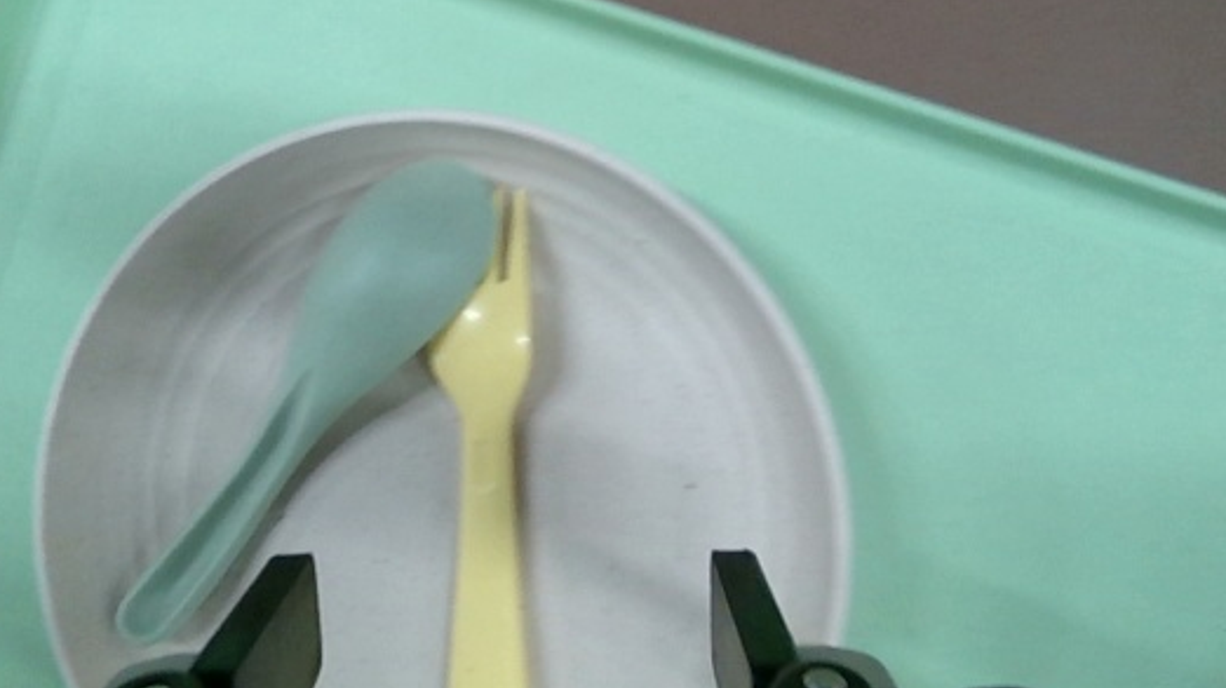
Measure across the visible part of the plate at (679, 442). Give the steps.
Actual span: about 19.6 cm
Edge pixels: (41, 466), (839, 466)
Span in pixels = 839 - 41 = 798 px
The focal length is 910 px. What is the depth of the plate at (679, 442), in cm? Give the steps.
Distance from the camera = focal length * actual span / span in pixels = 910 * 19.6 / 798 = 22.4 cm
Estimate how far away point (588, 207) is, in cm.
23.4
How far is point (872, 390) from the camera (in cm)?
22.4
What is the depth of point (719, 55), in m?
0.23
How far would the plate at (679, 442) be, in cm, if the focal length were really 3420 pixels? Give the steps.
Distance from the camera = focal length * actual span / span in pixels = 3420 * 19.6 / 798 = 84.0 cm
